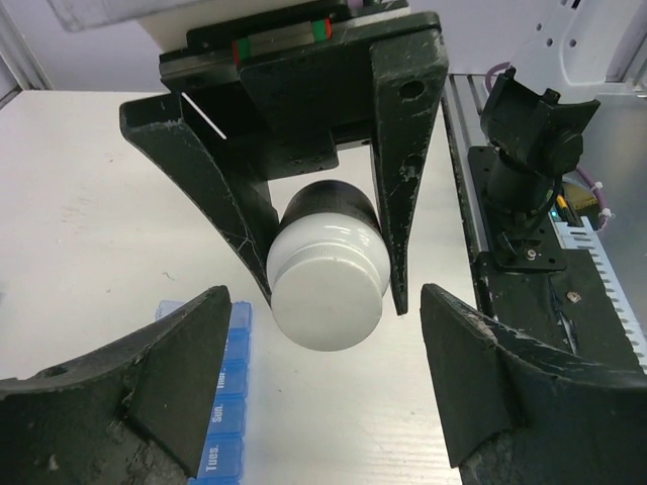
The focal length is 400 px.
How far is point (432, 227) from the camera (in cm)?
43.6
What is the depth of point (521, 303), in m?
0.366
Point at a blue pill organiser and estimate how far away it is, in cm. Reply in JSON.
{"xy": [220, 464], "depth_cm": 26.9}
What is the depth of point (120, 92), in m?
0.651
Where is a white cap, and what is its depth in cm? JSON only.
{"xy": [329, 268], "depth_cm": 13.0}
